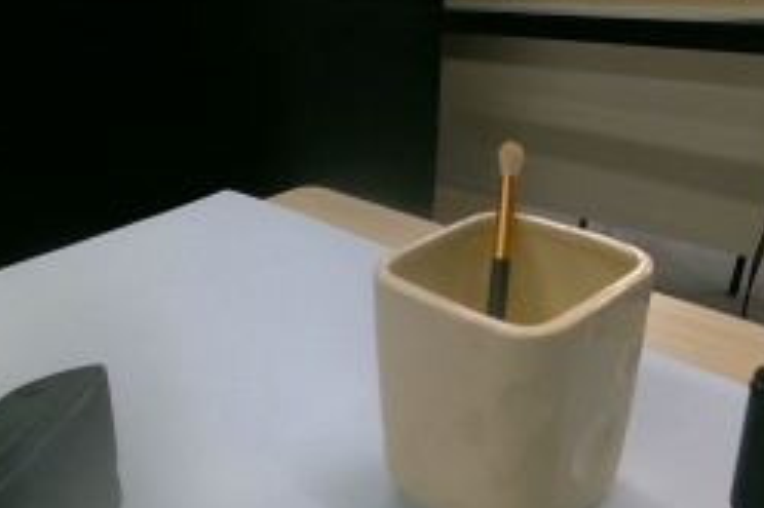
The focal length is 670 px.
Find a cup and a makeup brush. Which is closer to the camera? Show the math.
Cup: at (503, 389), depth ≈ 21.7 cm
Makeup brush: at (509, 155), depth ≈ 27.3 cm
Comparison: 21.7 < 27.3
Closer to the camera: cup
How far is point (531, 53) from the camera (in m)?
1.489
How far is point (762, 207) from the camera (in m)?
1.298
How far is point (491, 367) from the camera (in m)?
0.215
